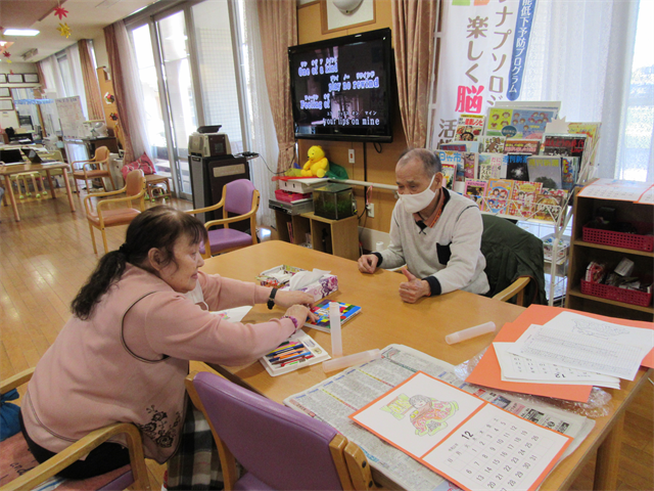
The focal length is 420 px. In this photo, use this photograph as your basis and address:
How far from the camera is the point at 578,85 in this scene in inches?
93.5

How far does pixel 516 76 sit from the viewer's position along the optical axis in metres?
2.60

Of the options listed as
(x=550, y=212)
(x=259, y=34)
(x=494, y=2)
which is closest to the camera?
(x=550, y=212)

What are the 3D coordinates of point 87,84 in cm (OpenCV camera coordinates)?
(-513, -345, 902)

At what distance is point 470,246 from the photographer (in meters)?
1.67

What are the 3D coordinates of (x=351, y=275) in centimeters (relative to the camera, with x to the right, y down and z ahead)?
(10, 13, 175)

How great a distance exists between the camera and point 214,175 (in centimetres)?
425

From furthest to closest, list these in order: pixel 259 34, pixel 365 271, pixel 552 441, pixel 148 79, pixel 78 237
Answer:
1. pixel 148 79
2. pixel 78 237
3. pixel 259 34
4. pixel 365 271
5. pixel 552 441

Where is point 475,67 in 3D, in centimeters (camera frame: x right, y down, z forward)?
(99, -119, 280)

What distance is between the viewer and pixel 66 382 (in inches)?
43.5

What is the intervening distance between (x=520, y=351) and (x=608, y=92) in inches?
74.8

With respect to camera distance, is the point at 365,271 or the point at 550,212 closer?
the point at 365,271

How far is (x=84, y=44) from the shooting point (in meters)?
8.65

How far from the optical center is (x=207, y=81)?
588 centimetres

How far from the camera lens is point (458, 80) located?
2.93 m

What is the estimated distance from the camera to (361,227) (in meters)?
4.13

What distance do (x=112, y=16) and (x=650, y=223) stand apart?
25.7ft

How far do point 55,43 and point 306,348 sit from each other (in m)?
10.7

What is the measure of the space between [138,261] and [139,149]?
7464mm

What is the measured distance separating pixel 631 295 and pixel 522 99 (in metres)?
1.31

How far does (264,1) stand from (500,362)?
4346mm

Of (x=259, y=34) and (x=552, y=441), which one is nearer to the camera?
(x=552, y=441)
